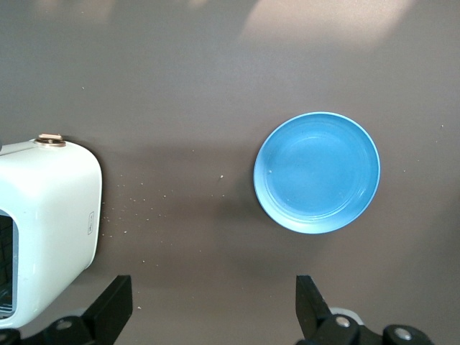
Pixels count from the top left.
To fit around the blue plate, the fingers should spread 197 millimetres.
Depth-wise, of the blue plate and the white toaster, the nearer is the white toaster.
